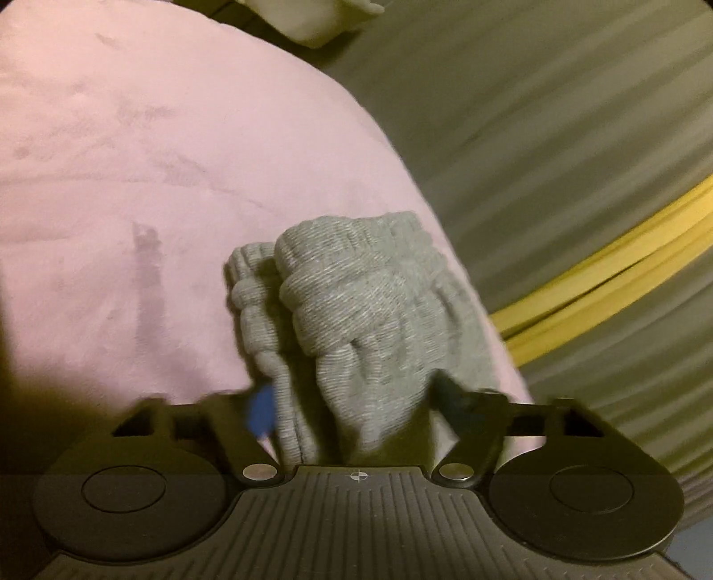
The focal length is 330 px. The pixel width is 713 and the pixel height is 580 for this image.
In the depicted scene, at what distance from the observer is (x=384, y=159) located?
467 mm

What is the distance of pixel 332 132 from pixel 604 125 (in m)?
1.113

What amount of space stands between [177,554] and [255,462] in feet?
0.098

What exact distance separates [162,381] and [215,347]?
0.027m

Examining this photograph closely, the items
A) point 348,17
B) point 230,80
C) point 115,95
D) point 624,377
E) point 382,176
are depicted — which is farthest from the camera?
point 624,377

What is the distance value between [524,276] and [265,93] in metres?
1.118

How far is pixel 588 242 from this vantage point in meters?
0.992

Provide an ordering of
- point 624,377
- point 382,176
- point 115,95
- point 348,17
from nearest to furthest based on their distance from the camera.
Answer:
1. point 115,95
2. point 382,176
3. point 348,17
4. point 624,377

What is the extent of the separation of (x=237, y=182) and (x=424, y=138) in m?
1.161

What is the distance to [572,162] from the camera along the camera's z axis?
0.940 meters

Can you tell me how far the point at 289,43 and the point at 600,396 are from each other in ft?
6.210

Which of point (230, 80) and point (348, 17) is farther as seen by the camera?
point (348, 17)

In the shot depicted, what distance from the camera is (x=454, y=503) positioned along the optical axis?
0.052m

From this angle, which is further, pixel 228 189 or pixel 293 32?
pixel 293 32

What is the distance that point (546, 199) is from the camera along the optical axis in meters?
1.026

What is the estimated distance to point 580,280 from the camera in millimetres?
1033

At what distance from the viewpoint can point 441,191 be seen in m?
1.186

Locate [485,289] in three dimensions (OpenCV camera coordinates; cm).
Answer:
(47.9, -3.2, 120.5)

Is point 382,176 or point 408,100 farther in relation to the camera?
point 408,100

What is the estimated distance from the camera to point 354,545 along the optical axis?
4.4 cm

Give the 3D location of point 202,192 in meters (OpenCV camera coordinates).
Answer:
(-0.085, -0.056, 0.159)

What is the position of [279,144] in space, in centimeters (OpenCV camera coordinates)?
(-6.6, -12.5, 24.7)

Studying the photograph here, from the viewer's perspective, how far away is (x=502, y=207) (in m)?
1.106
